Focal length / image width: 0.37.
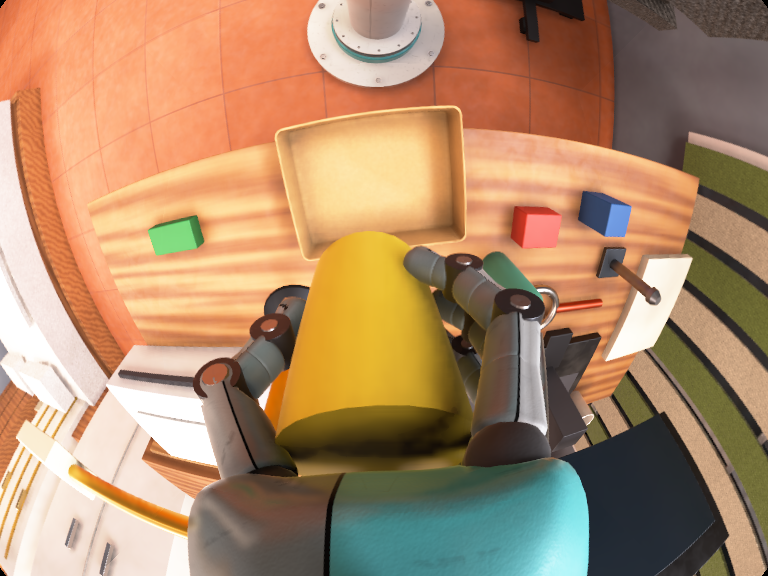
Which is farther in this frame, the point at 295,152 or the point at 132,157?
the point at 132,157

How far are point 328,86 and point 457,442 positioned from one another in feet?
3.648

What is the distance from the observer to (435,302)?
0.110 m

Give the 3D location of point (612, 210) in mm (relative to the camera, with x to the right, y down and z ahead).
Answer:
(315, -107, 297)

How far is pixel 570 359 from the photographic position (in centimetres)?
52.1

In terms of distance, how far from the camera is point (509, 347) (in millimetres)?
57

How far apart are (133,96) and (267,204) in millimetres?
1266

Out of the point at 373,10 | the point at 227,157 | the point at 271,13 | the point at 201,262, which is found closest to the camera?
the point at 227,157

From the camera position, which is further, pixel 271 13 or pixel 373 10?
pixel 271 13

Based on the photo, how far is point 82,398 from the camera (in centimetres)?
106.9

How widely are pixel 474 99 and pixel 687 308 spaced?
1.106 m

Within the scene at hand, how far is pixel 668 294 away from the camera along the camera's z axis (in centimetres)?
44.9

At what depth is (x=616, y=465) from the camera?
0.310 metres

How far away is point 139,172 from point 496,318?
1.530 metres

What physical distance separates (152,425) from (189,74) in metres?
1.224

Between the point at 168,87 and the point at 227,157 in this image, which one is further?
the point at 168,87

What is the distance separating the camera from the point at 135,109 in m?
0.749

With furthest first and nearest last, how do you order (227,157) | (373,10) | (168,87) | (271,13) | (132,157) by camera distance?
(132,157)
(168,87)
(271,13)
(373,10)
(227,157)

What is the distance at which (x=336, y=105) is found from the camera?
2.896ft

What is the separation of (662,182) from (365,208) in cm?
56.4

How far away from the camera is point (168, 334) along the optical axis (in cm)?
46.0

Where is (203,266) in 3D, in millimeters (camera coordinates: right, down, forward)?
(-285, -34, 390)

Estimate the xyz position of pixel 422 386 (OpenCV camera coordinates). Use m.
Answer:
(0.008, 0.021, 0.059)
